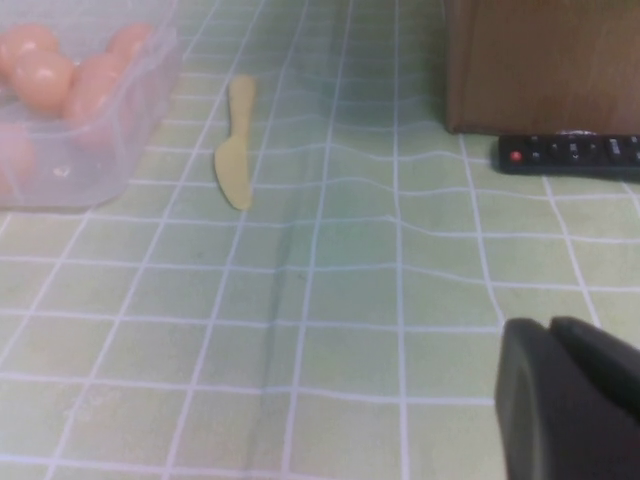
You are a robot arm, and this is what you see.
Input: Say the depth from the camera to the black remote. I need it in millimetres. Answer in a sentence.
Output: The z-distance from the camera to the black remote is 398 mm.
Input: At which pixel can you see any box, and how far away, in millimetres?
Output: 111,130, 366 mm
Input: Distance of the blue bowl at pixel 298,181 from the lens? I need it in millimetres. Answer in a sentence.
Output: I don't see the blue bowl anywhere in the frame.
